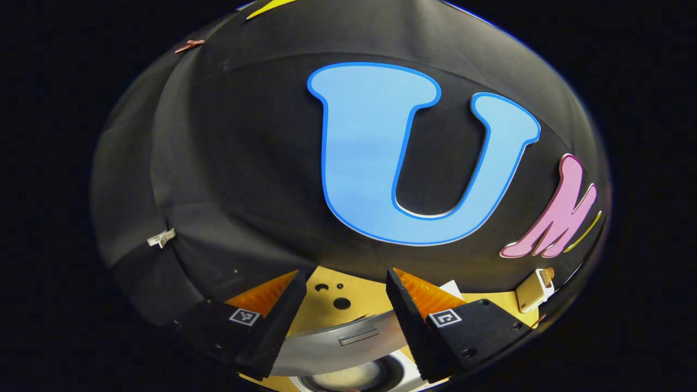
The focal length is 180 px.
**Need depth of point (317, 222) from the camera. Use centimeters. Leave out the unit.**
33.5

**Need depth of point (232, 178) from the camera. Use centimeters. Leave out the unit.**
32.7

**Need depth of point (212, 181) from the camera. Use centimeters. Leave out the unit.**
34.4

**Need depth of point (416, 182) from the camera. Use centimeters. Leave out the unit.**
23.0

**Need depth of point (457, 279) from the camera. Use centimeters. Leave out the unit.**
36.6

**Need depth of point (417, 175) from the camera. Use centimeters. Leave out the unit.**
22.4

